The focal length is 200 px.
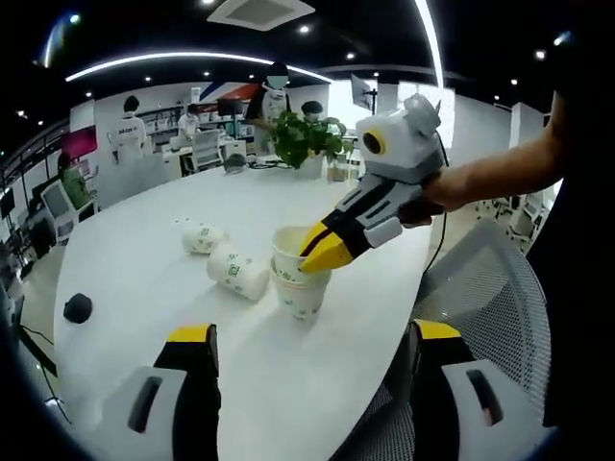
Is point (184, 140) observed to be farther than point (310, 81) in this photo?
No

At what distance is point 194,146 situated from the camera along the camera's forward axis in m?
2.361

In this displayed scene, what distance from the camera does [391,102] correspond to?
4485 mm

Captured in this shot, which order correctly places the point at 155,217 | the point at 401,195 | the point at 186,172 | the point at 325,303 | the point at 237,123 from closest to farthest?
1. the point at 401,195
2. the point at 325,303
3. the point at 155,217
4. the point at 186,172
5. the point at 237,123

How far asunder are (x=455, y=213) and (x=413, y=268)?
120.77 inches

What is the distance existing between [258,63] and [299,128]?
5.143 meters

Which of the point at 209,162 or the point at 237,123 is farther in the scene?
the point at 237,123

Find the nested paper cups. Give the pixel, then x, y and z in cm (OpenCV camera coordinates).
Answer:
(301, 279), at (-1.1, 5.0, 20.3)

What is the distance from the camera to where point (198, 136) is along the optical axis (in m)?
2.355

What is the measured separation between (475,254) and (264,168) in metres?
1.021

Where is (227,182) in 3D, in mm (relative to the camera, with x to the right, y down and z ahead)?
(-377, -206, 828)

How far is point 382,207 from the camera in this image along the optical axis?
0.582ft

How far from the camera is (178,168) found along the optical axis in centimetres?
223.2

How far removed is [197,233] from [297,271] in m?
0.263

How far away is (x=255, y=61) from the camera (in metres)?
3.426

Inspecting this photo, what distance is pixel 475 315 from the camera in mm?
194

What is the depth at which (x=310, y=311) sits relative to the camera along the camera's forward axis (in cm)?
24.5

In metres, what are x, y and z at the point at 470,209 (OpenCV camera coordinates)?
(2.815, -0.349, 2.803)
